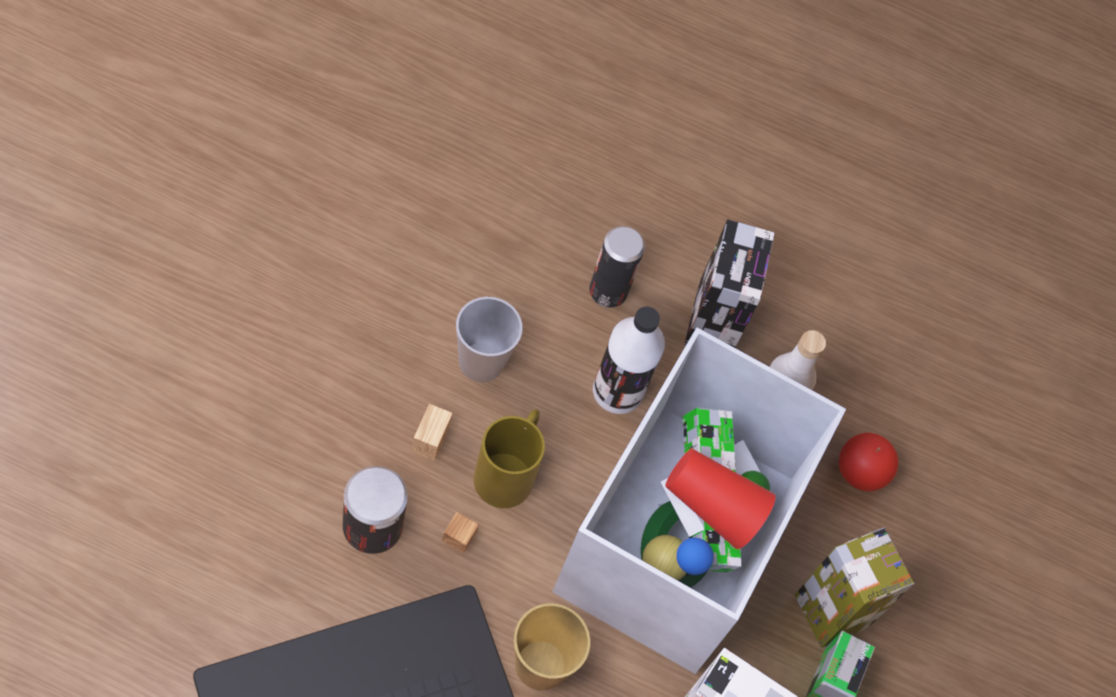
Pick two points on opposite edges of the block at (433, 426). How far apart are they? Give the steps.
True span ≈ 6.2 cm
Endpoints: (421, 455), (441, 409)
Span in pixels = √((441 - 421)² + (455 - 409)²) = 50 px
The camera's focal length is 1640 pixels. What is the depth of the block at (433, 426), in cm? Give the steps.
Depth = focal length · true span / span in pixels = 1640 · 6.2 / 50 = 203.4 cm
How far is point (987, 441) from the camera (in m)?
2.19
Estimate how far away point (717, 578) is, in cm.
204.7
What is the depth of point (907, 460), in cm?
216.1
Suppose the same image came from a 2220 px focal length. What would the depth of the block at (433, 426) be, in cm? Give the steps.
Depth = focal length · true span / span in pixels = 2220 · 6.2 / 50 = 275.3 cm
